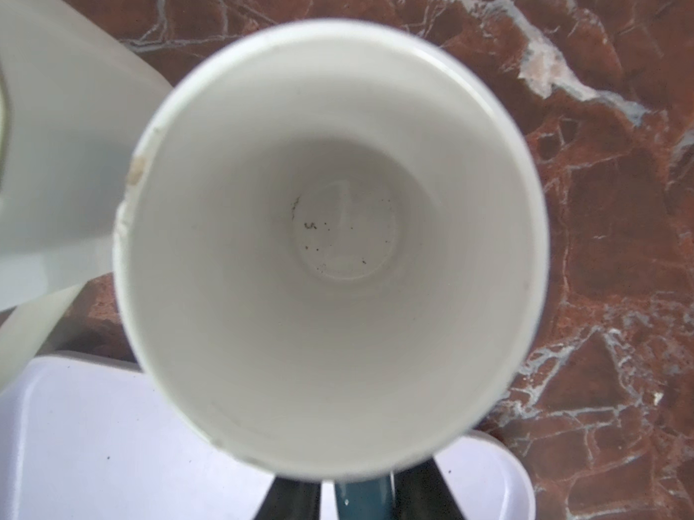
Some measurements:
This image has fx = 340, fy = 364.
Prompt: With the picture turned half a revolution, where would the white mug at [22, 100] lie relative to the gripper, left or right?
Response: right

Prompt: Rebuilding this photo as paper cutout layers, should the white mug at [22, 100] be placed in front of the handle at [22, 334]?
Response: yes

